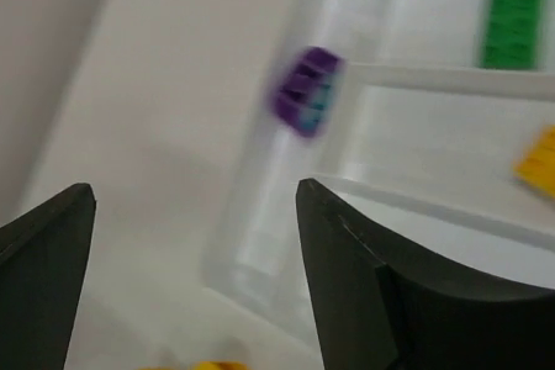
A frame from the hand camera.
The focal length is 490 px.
<question>Exchanging the green brick at pixel (512,37) with the purple lego at pixel (301,99), does the purple lego at pixel (301,99) travel toward the image's right or left side?</question>
<answer>Right.</answer>
<question>Cropping away the half of the image with the green brick at pixel (512,37), which half would be kept, right or left?</question>
<answer>Left.</answer>
<question>To approach the purple lego at pixel (301,99) from its side facing toward the gripper, should you come in from the left or right, in the camera's view?</question>
<answer>Left.</answer>
<question>Taking image rows numbered from the top, is the row of the purple lego at pixel (301,99) minus the row of the green brick at pixel (512,37) positive or negative?</question>
<answer>Positive.</answer>
